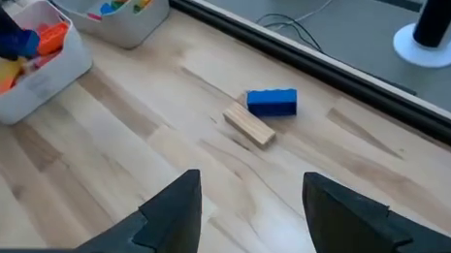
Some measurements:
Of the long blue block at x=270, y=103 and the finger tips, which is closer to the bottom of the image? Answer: the finger tips
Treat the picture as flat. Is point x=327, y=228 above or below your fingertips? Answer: below
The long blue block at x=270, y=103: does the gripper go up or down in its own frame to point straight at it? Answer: down
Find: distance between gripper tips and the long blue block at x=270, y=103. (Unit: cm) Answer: 30.4 cm
